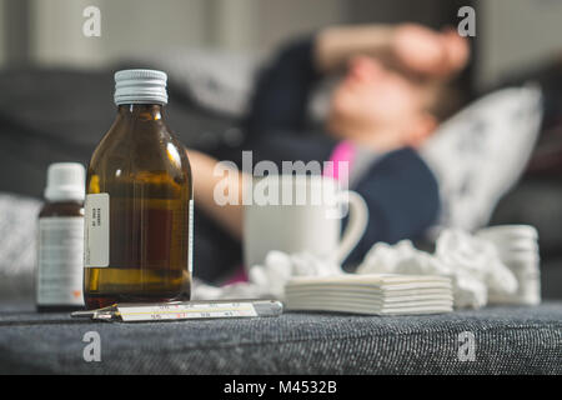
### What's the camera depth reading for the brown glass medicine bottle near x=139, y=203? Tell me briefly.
About 0.66 metres.

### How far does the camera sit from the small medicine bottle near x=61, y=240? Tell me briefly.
0.74 metres from the camera.

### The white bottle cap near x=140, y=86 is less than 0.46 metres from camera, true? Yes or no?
No.

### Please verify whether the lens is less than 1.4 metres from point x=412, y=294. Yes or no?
Yes.

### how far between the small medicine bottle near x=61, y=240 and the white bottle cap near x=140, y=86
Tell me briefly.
0.13 metres or so.

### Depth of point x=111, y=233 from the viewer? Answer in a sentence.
I'd estimate 0.66 metres.

